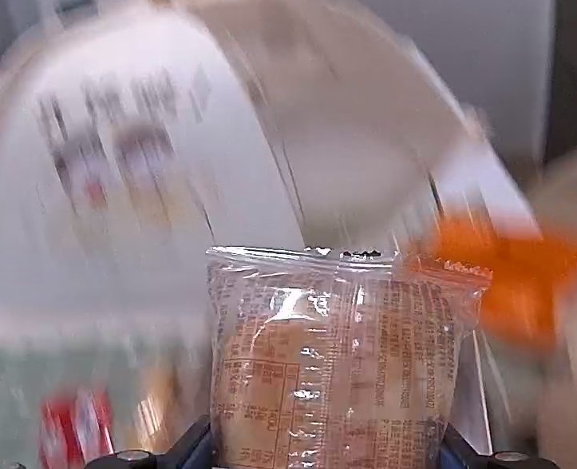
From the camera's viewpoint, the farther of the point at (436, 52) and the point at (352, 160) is the point at (436, 52).
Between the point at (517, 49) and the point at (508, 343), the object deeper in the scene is the point at (517, 49).
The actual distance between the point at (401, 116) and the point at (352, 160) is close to 11.6 cm.
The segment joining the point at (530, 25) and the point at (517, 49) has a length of 11.0 cm.
